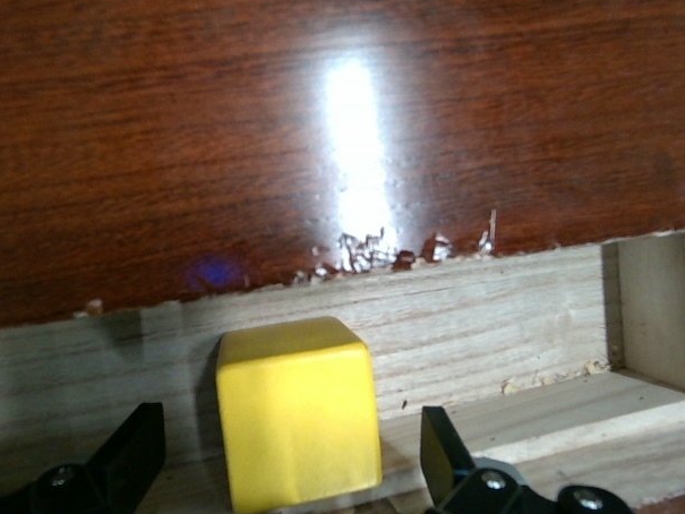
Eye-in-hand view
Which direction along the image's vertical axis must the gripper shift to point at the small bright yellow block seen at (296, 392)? It's up.
